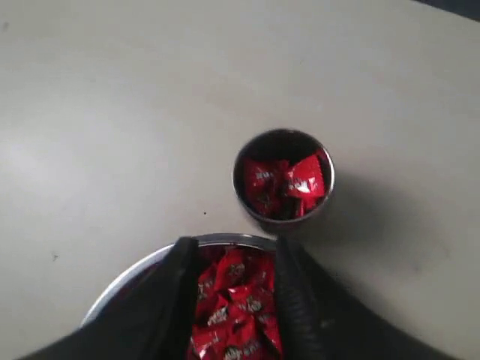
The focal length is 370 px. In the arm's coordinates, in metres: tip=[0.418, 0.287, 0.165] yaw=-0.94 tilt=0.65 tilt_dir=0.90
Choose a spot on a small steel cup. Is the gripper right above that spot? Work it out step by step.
Small steel cup: pixel (279, 144)
Where the gripper would land: (278, 264)
Gap right in the picture ≈ 0.007 m
Gap up in the picture ≈ 0.082 m
Picture right, in the arm's axes = (cos(yaw), sin(yaw)) = (cos(-0.94), sin(-0.94)) = (0.590, -0.808)
Picture up, in the arm's axes = (-sin(yaw), cos(yaw)) = (0.808, 0.590)
Move = gap right × picture right + gap up × picture up = 0.007 × (0.590, -0.808) + 0.082 × (0.808, 0.590) = (0.070, 0.043) m
New position = tip + move = (0.418, 0.287) + (0.070, 0.043) = (0.488, 0.330) m
Distance to move = √(0.070² + 0.043²) = 0.082 m
Lined up (within 0.02 m)? 0.082 ≥ 0.02, so no
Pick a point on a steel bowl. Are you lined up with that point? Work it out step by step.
Steel bowl: pixel (137, 271)
Where the gripper would land: (278, 264)
Gap right in the picture ≈ -0.101 m
Gap up in the picture ≈ -0.007 m
Picture right, in the arm's axes = (cos(yaw), sin(yaw)) = (cos(-0.94), sin(-0.94)) = (0.590, -0.808)
Picture up, in the arm's axes = (-sin(yaw), cos(yaw)) = (0.808, 0.590)
Move = gap right × picture right + gap up × picture up = -0.101 × (0.590, -0.808) + (-0.007) × (0.808, 0.590) = (-0.065, 0.077) m
New position = tip + move = (0.418, 0.287) + (-0.065, 0.077) = (0.353, 0.364) m
Distance to move = √((-0.065)² + 0.077²) = 0.101 m
Lined up (within 0.02 m)? 0.101 ≥ 0.02, so no
